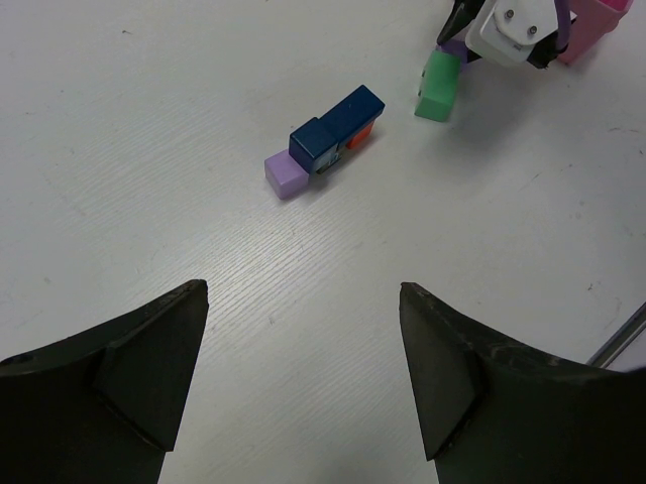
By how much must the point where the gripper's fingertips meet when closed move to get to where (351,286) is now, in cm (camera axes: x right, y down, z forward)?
(3.8, 2.0, 20.2)

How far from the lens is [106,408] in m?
0.081

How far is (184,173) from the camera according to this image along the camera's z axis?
366 mm

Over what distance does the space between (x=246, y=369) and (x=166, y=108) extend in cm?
25.8

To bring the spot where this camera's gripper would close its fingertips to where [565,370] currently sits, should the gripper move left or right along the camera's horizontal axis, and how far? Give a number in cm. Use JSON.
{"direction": "right", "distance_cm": 4.8}

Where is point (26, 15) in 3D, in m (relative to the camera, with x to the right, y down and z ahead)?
(-0.291, -0.233, 0.397)

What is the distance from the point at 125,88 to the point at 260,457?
35.9cm

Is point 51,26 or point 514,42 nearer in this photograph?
point 514,42

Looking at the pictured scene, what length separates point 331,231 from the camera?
0.364m

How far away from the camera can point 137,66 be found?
392 mm

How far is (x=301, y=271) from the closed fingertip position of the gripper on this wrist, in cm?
20.2

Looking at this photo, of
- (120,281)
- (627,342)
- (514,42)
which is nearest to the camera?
(514,42)

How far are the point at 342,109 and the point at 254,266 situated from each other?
15.7 cm

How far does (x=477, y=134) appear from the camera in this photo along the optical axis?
40.6 centimetres

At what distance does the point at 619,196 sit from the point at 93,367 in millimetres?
489

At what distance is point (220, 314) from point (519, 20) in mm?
308

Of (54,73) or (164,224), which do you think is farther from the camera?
(54,73)

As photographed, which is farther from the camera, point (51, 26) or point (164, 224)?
point (51, 26)

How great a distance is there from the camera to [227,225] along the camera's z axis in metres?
0.357

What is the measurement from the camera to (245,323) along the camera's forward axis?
0.335 m

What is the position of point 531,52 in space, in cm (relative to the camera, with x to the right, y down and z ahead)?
(15.2, -13.6, 27.6)

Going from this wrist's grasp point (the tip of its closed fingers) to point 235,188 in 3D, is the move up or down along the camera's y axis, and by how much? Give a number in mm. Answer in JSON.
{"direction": "up", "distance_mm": 70}

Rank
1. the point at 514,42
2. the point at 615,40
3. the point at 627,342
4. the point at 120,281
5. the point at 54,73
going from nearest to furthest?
the point at 514,42
the point at 120,281
the point at 627,342
the point at 54,73
the point at 615,40

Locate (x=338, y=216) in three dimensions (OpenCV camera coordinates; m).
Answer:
(0.022, -0.027, 0.368)

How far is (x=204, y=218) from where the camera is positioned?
0.357 meters

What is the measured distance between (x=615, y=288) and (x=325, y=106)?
1.089 ft

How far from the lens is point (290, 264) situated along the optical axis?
13.86 inches
